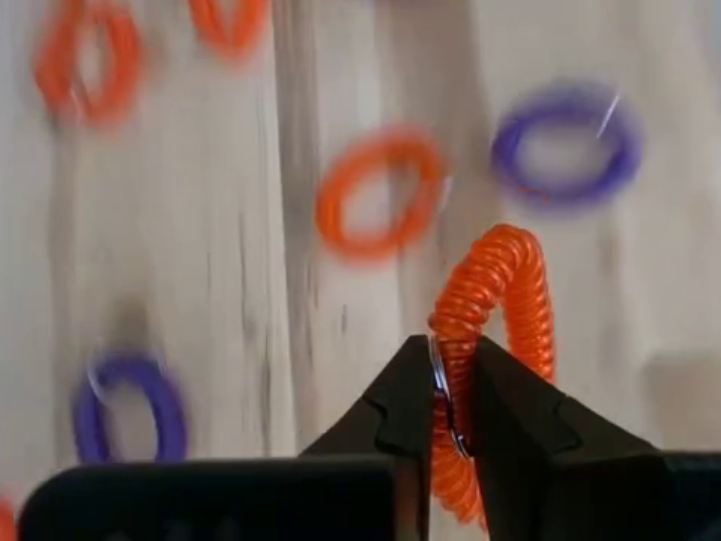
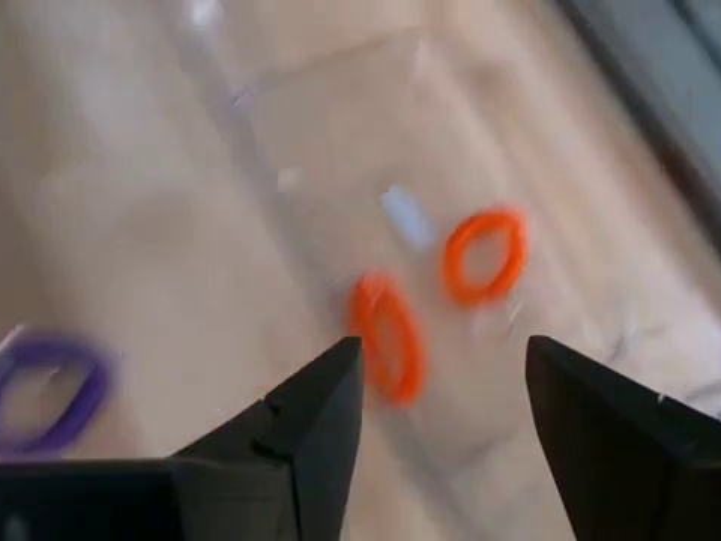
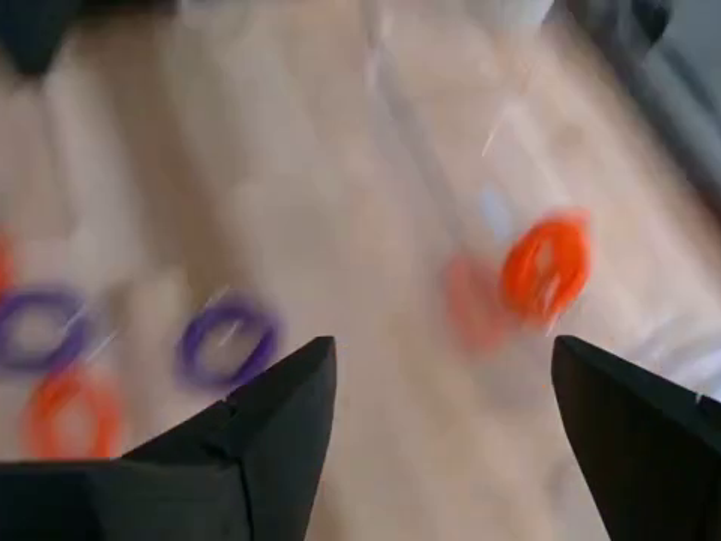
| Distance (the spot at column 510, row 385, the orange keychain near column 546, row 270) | 7.6cm. |
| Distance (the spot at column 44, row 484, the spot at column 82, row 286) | 28.2cm. |
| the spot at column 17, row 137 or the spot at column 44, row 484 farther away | The spot at column 17, row 137. |
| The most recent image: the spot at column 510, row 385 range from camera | 28.3cm. |
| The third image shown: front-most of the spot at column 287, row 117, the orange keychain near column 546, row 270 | The orange keychain near column 546, row 270. |
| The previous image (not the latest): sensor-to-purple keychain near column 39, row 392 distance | 22.2cm. |
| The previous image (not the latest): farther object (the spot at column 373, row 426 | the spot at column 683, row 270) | The spot at column 683, row 270. |
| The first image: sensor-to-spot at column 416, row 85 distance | 21.7cm. |
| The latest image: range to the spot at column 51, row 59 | 34.3cm. |
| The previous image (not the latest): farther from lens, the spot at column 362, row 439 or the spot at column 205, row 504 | The spot at column 362, row 439. |
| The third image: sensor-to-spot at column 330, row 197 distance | 32.6cm. |
